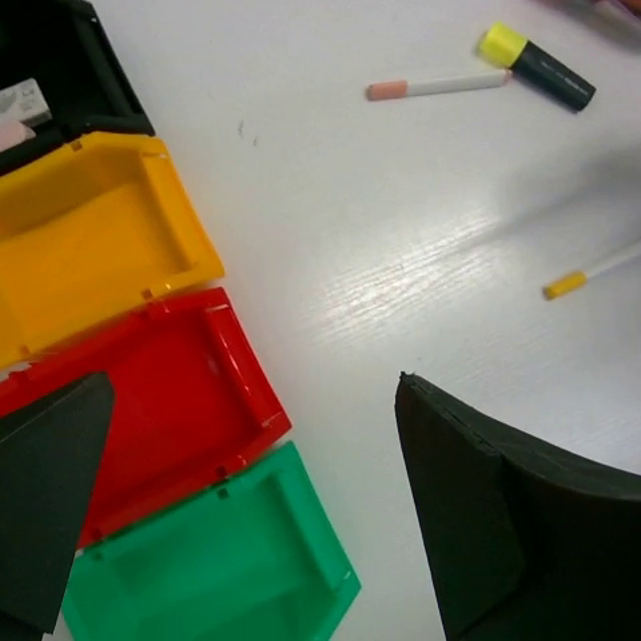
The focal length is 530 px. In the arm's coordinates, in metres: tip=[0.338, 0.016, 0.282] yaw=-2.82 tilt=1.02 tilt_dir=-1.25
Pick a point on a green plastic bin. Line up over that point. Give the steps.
Green plastic bin: at (229, 576)
Where the gripper would land: (264, 394)
Gap right in the picture ≈ -0.031 m
Gap up in the picture ≈ -0.139 m
Picture right, in the arm's axes = (cos(yaw), sin(yaw)) = (cos(-2.82), sin(-2.82)) = (-0.949, -0.316)
Picture up, in the arm's axes = (-sin(yaw), cos(yaw)) = (0.316, -0.949)
Move = gap right × picture right + gap up × picture up = -0.031 × (-0.949, -0.316) + (-0.139) × (0.316, -0.949) = (-0.015, 0.142) m
New position = tip + move = (0.338, 0.016) + (-0.015, 0.142) = (0.323, 0.158) m
Length of the move = √((-0.015)² + 0.142²) = 0.143 m
Lined up already (within 0.02 m)? 0.143 ≥ 0.02, so no
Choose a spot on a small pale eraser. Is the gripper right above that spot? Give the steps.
Small pale eraser: at (8, 102)
Where the gripper would land: (264, 394)
Gap right in the picture ≈ -0.202 m
Gap up in the picture ≈ 0.233 m
Picture right, in the arm's axes = (cos(yaw), sin(yaw)) = (cos(-2.82), sin(-2.82)) = (-0.949, -0.316)
Picture up, in the arm's axes = (-sin(yaw), cos(yaw)) = (0.316, -0.949)
Move = gap right × picture right + gap up × picture up = -0.202 × (-0.949, -0.316) + 0.233 × (0.316, -0.949) = (0.265, -0.157) m
New position = tip + move = (0.338, 0.016) + (0.265, -0.157) = (0.603, -0.141) m
Length of the move = √(0.265² + (-0.157)²) = 0.308 m
Lined up (within 0.02 m)? 0.308 ≥ 0.02, so no
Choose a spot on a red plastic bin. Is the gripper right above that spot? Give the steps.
Red plastic bin: at (148, 428)
Where the gripper would land: (264, 394)
Gap right in the picture ≈ -0.093 m
Gap up in the picture ≈ -0.025 m
Picture right, in the arm's axes = (cos(yaw), sin(yaw)) = (cos(-2.82), sin(-2.82)) = (-0.949, -0.316)
Picture up, in the arm's axes = (-sin(yaw), cos(yaw)) = (0.316, -0.949)
Move = gap right × picture right + gap up × picture up = -0.093 × (-0.949, -0.316) + (-0.025) × (0.316, -0.949) = (0.080, 0.053) m
New position = tip + move = (0.338, 0.016) + (0.080, 0.053) = (0.418, 0.069) m
Length of the move = √(0.080² + 0.053²) = 0.096 m
Lined up (within 0.02 m)? 0.096 ≥ 0.02, so no
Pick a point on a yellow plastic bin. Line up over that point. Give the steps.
Yellow plastic bin: at (55, 255)
Where the gripper would land: (264, 394)
Gap right in the picture ≈ -0.168 m
Gap up in the picture ≈ 0.113 m
Picture right, in the arm's axes = (cos(yaw), sin(yaw)) = (cos(-2.82), sin(-2.82)) = (-0.949, -0.316)
Picture up, in the arm's axes = (-sin(yaw), cos(yaw)) = (0.316, -0.949)
Move = gap right × picture right + gap up × picture up = -0.168 × (-0.949, -0.316) + 0.113 × (0.316, -0.949) = (0.195, -0.054) m
New position = tip + move = (0.338, 0.016) + (0.195, -0.054) = (0.533, -0.038) m
Length of the move = √(0.195² + (-0.054)²) = 0.202 m
Lined up already (within 0.02 m)? 0.202 ≥ 0.02, so no
